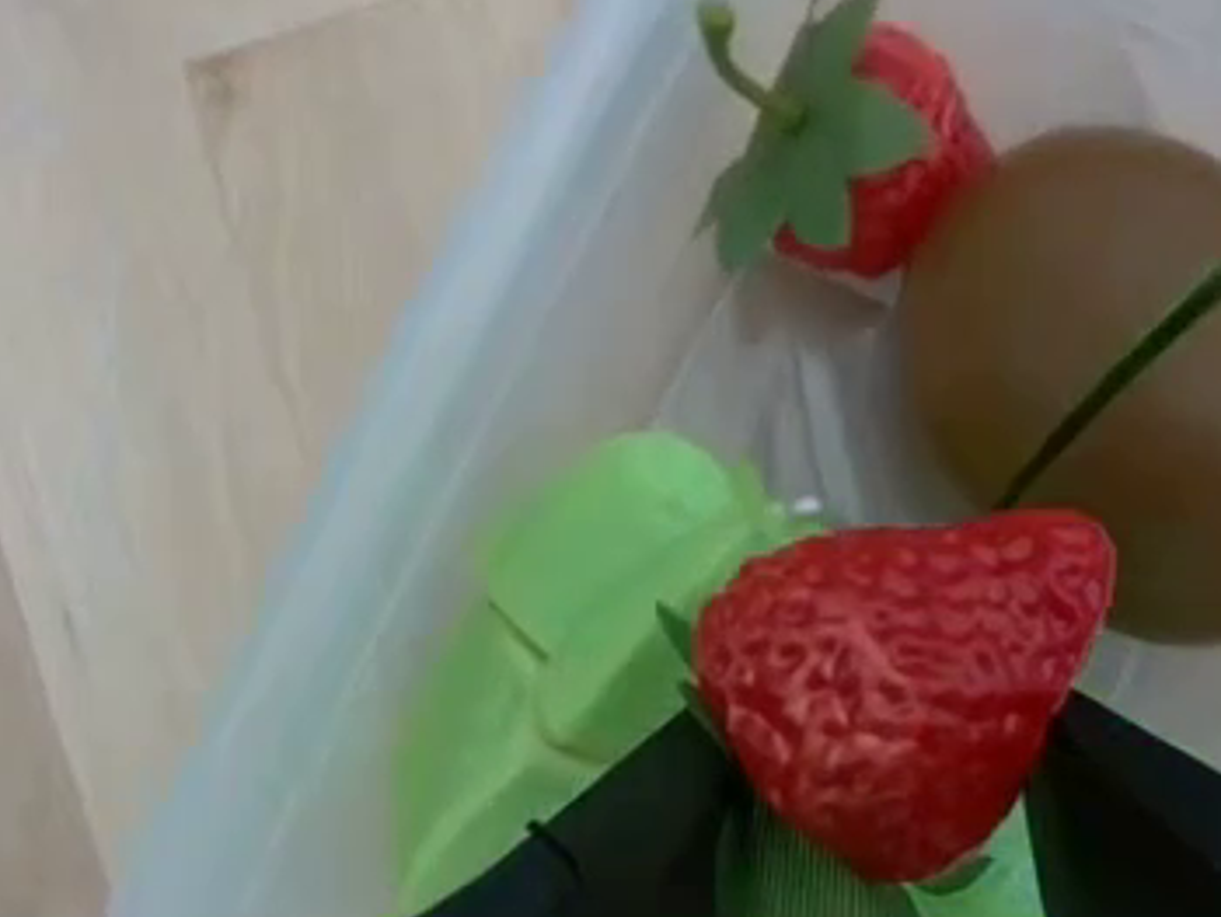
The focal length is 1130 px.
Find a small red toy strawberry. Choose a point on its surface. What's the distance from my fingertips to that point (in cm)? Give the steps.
Where the fingertips would meet: at (881, 736), depth ≈ 10.9 cm
Small red toy strawberry: at (863, 151), depth ≈ 13.8 cm
Ahead = object depth - fingertip depth = 13.8 - 10.9 = 2.9 cm
Right of the fingertips ≈ 0.1 cm
Down from the fingertips ≈ -6.6 cm
Total distance = sqrt(ahead^2 + right^2 + down^2) = sqrt(2.9^2 + 0.1^2 + (-6.6)^2) = 7.2 cm
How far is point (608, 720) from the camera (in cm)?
11.8
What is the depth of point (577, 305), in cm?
17.1
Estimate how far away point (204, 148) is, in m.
0.170
